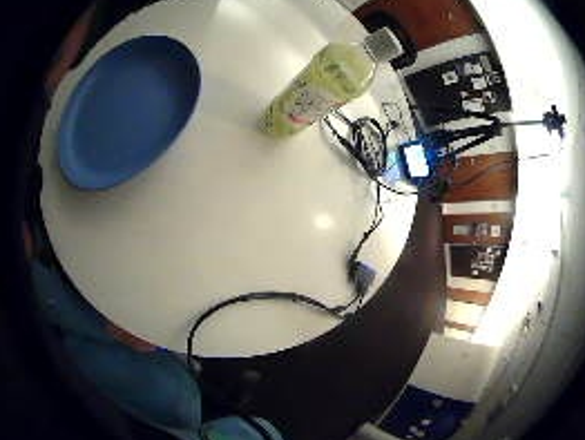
Is pixel (246, 253) nearer to the camera than pixel (380, 226), or the other way round? -> Going with pixel (246, 253).
Depth to pixel (226, 144), please. Answer in mm. -> Looks like 205 millimeters.
Checking: how far is pixel (269, 97) from my camera right now? Answer in mm. -> Its depth is about 230 millimeters.
How far is pixel (318, 302) from where the picture was taken? Answer in mm. -> Depth: 269 millimeters.
